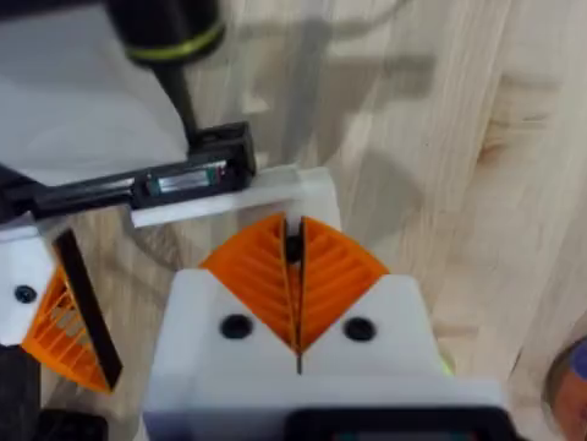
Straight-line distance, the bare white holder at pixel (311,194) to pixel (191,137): 5.9 centimetres.
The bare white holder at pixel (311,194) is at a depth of 20.7 centimetres.
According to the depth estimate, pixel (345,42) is 34.1 centimetres from the camera.
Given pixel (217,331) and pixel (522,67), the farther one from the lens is pixel (522,67).
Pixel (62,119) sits 12.4 centimetres from the camera.
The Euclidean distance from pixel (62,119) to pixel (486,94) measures 32.1 centimetres.
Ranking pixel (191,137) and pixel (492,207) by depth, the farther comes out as pixel (492,207).
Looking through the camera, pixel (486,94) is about 35.1 centimetres away.
